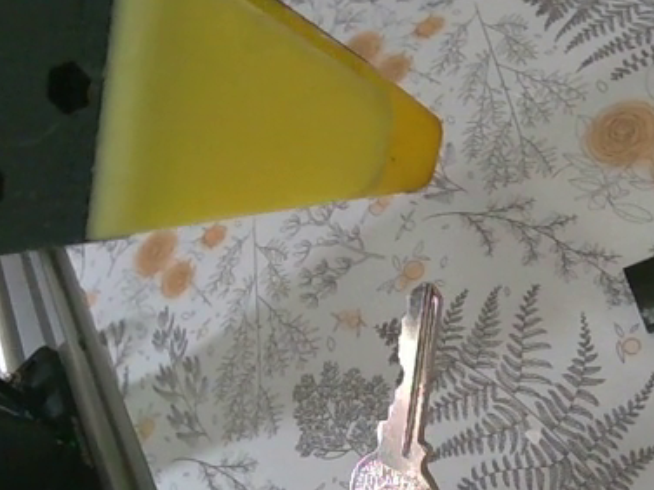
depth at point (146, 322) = 47.5 centimetres
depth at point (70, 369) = 49.3 centimetres
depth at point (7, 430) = 40.4 centimetres
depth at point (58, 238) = 8.9 centimetres
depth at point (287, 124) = 9.1 centimetres
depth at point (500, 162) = 37.2 centimetres
